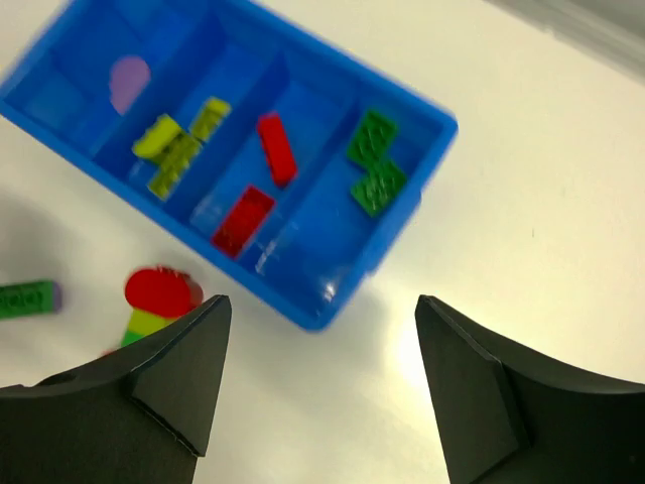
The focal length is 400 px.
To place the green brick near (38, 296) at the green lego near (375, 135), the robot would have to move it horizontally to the right in the image.
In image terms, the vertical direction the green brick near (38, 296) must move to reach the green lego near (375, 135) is up.
